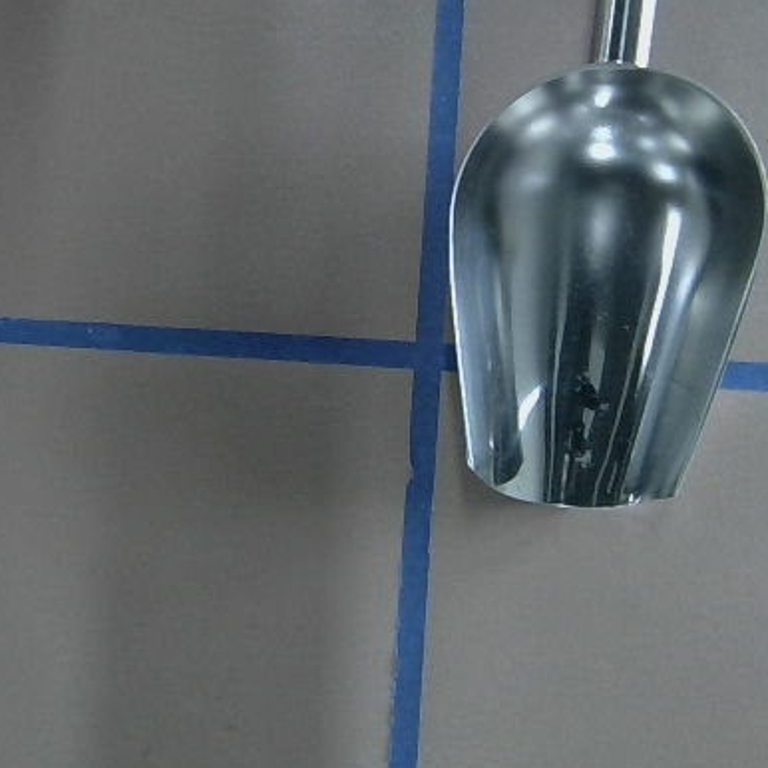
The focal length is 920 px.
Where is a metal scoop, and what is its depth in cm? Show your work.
Position in the image: (605, 303)
Endpoints: (458, 172), (763, 172)
Size in the image = 763 - 458 = 305 px
True size ≈ 9.6 cm
Distance = focal length · true size / size in the image = 920 · 9.6 / 305 = 29.0 cm
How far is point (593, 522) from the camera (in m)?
0.33
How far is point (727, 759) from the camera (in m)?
0.32
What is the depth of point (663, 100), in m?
0.29
